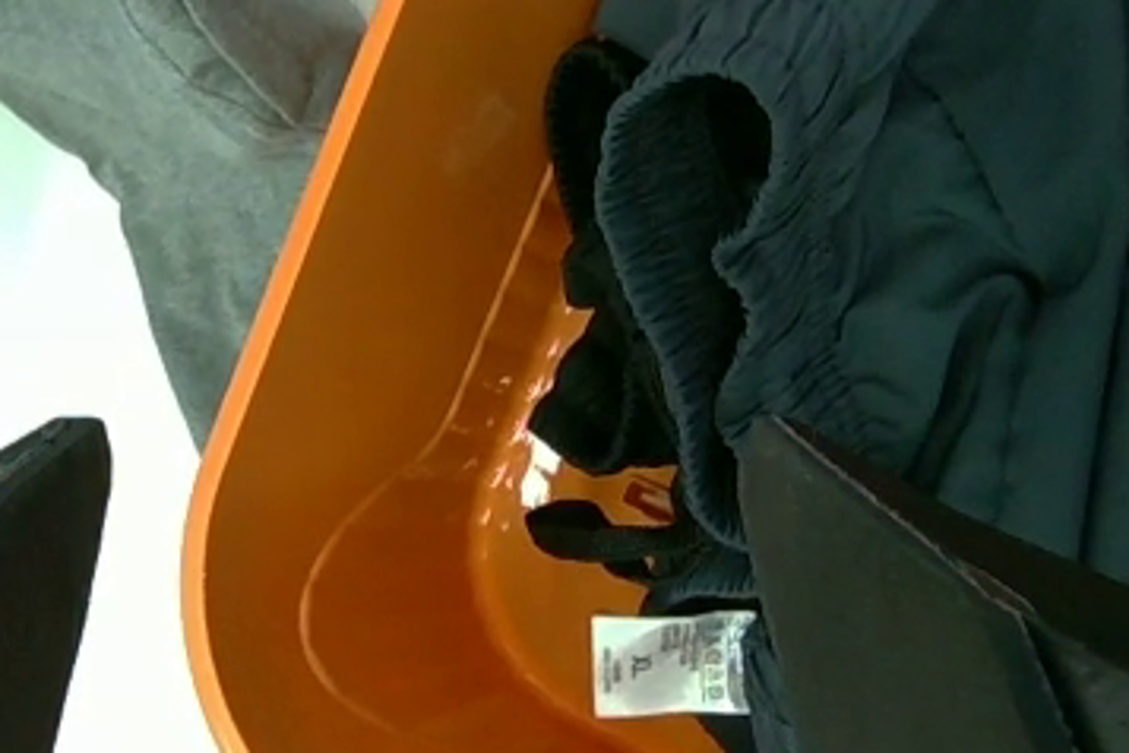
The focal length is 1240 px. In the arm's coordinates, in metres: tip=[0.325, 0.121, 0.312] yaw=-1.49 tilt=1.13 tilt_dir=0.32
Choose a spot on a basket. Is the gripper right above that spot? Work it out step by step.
Basket: pixel (327, 457)
Spot straight below the gripper: (706, 482)
Gap right in the picture ≈ -0.118 m
Gap up in the picture ≈ 0.012 m
Picture right, in the arm's axes = (cos(yaw), sin(yaw)) = (cos(-1.49), sin(-1.49)) = (0.081, -0.997)
Picture up, in the arm's axes = (-sin(yaw), cos(yaw)) = (0.997, 0.081)
Move = gap right × picture right + gap up × picture up = -0.118 × (0.081, -0.997) + 0.012 × (0.997, 0.081) = (0.002, 0.119) m
Goal = tip + move = (0.325, 0.121) + (0.002, 0.119) = (0.327, 0.240) m
Length of the move = √(0.002² + 0.119²) = 0.119 m
Lined up (within 0.02 m)? 0.119 ≥ 0.02, so no
